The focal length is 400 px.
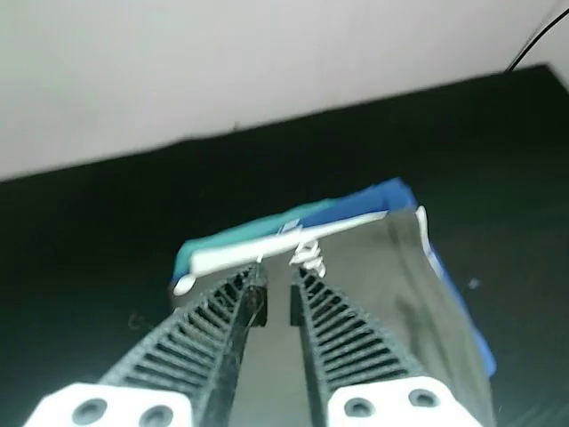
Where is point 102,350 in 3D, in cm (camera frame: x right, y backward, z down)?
(-13.1, -30.0, 10.6)

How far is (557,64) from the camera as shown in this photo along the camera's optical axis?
452 mm

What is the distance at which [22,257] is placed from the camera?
1.098ft

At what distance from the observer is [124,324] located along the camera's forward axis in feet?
1.014

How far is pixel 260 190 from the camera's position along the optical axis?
359mm

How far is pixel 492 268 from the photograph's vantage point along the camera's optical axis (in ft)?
1.048

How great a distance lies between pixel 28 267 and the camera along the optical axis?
33.1 centimetres

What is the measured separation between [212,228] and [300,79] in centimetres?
15.4

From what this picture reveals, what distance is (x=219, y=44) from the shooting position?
12.19 inches

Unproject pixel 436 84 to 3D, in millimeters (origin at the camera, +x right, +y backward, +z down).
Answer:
(160, -414, -125)

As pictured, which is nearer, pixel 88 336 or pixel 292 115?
pixel 88 336

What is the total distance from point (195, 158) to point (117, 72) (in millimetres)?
101

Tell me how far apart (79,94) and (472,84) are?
1.190 feet

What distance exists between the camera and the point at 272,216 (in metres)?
0.345

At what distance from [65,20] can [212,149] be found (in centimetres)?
15.6

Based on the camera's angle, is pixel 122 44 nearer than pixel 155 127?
Yes

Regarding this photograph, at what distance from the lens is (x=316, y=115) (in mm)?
397

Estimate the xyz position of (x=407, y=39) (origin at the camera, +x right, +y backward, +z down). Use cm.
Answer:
(11.4, -36.3, -15.0)

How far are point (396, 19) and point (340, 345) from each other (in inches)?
12.63

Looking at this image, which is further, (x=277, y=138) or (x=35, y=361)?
(x=277, y=138)

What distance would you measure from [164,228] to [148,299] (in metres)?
0.061
